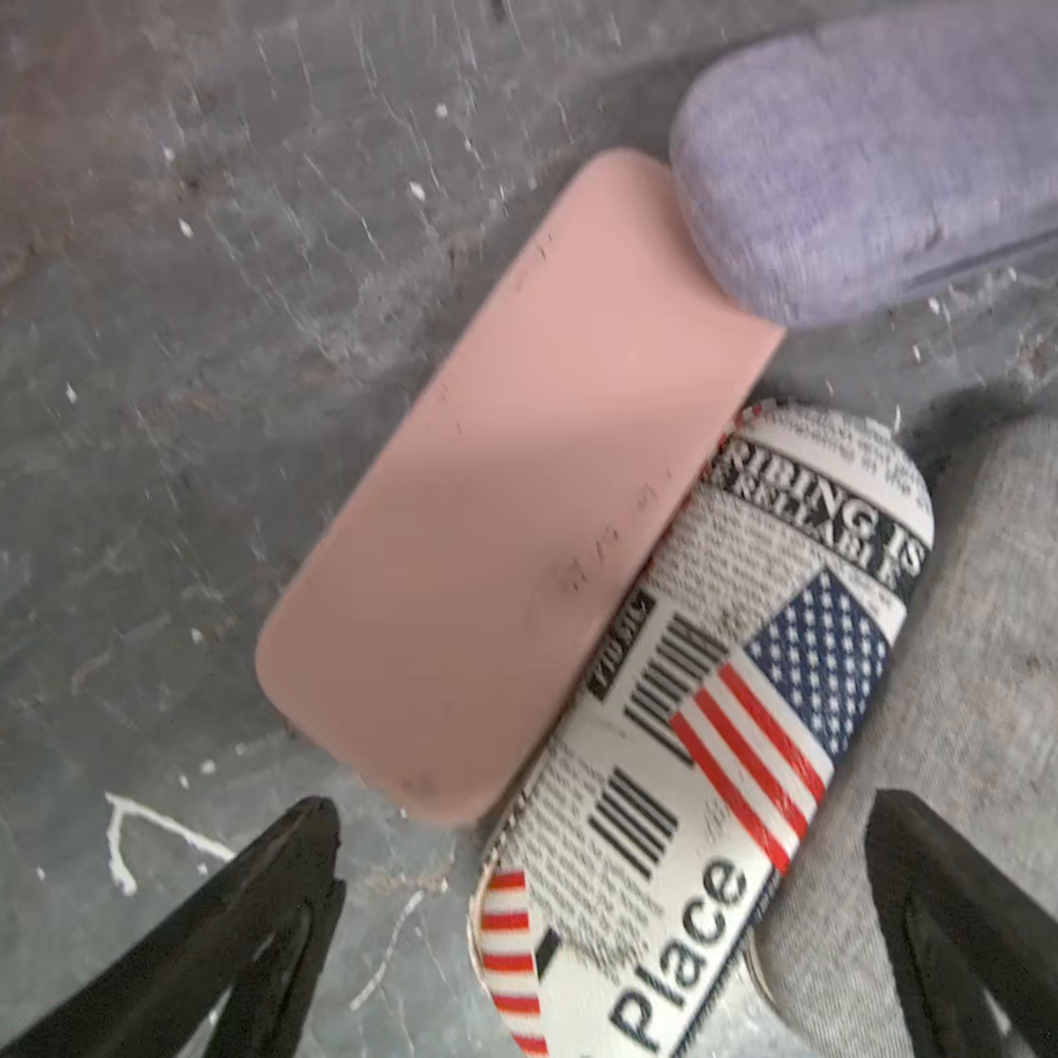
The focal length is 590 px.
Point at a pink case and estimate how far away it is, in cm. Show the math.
Pixel: (439, 619)
Edges: (414, 404), (642, 562)
Size in pixels = sqrt((642 - 414)**2 + (562 - 404)**2) = 277 px
True size ~ 6.7 cm
Depth = focal length * true size / size in pixels = 590 * 6.7 / 277 = 14.3 cm
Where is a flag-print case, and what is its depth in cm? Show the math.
Pixel: (656, 821)
Edges: (585, 673), (820, 803)
Size in pixels = sqrt((820 - 585)**2 + (803 - 673)**2) = 269 px
True size ~ 5.9 cm
Depth = focal length * true size / size in pixels = 590 * 5.9 / 269 = 12.9 cm
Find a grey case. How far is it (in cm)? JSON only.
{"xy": [897, 145], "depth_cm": 13.2}
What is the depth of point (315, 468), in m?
0.175
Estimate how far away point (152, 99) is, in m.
0.189
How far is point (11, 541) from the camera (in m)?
0.172
